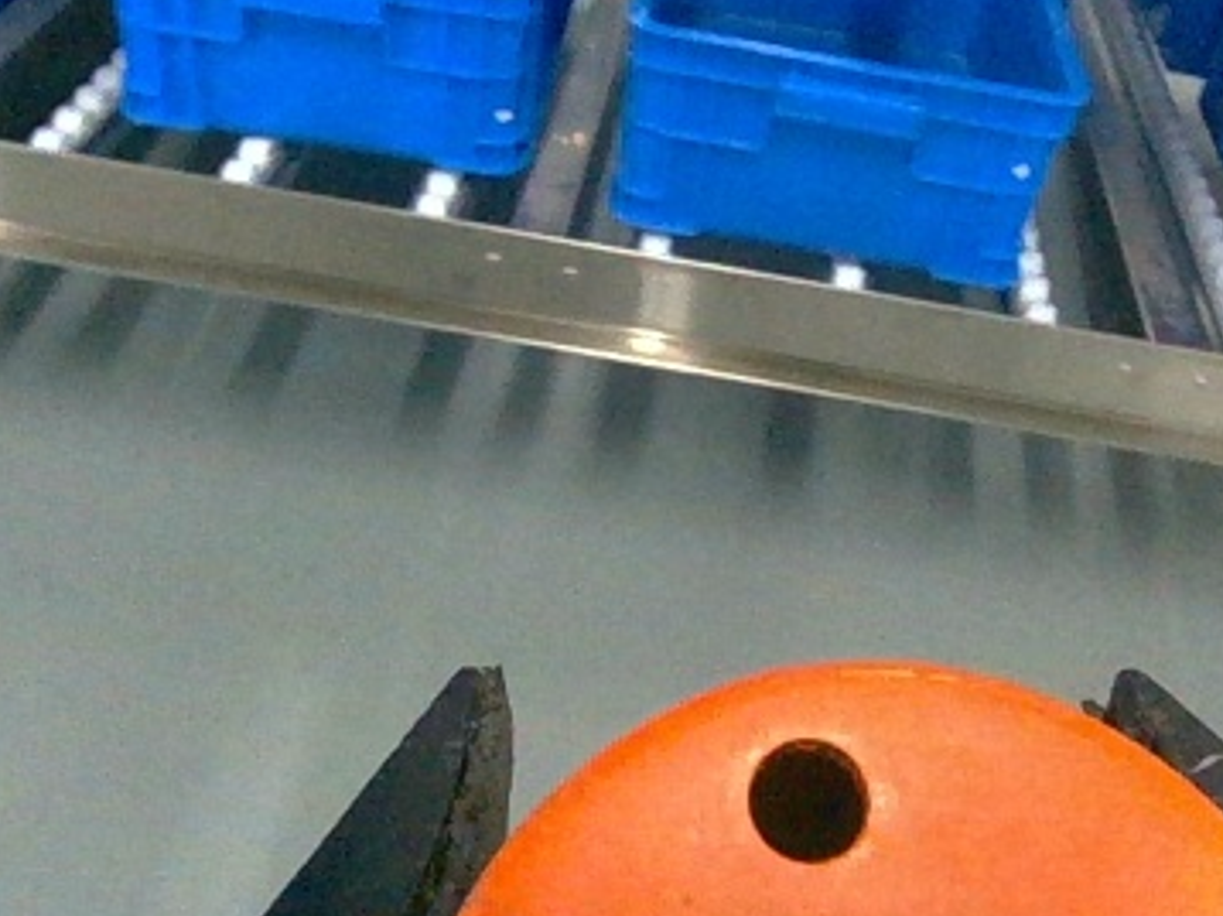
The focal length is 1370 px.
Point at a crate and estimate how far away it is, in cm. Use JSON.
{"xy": [855, 87], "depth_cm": 95.5}
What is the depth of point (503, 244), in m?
0.991
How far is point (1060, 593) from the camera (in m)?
1.301
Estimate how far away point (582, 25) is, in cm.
126.8
